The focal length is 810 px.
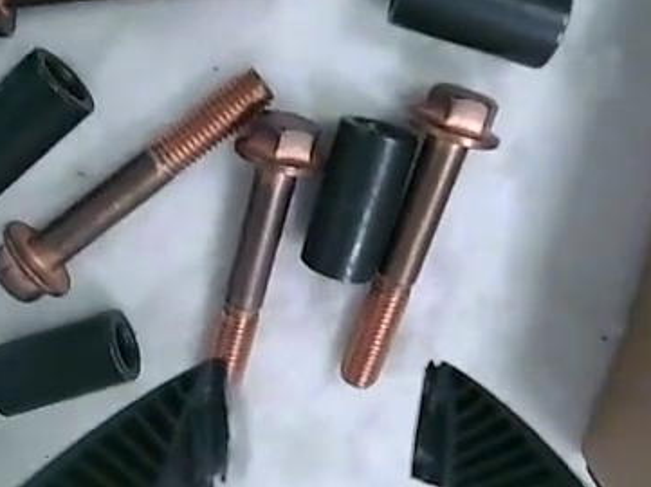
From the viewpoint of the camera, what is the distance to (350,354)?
201 millimetres

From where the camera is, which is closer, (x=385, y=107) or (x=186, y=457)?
(x=186, y=457)

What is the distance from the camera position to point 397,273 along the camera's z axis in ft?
0.619

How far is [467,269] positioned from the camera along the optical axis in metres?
0.200

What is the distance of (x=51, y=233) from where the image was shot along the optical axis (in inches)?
7.31

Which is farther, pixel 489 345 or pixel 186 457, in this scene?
pixel 489 345

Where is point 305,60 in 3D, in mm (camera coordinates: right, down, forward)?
(-4, -41, 183)

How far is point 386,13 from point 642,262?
0.085 meters

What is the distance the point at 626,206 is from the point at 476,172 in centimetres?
3.6

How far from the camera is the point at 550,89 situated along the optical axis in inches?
7.28

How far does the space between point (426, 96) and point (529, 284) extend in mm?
53

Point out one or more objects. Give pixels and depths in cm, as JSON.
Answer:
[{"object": "loose bolts", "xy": [260, 237], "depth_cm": 18.5}]

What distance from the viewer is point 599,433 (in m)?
0.207

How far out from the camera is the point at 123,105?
0.615ft

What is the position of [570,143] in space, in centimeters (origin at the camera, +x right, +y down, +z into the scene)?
(5.6, -2.3, 18.9)

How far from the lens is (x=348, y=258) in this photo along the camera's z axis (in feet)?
0.601

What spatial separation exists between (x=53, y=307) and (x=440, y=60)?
0.369 ft
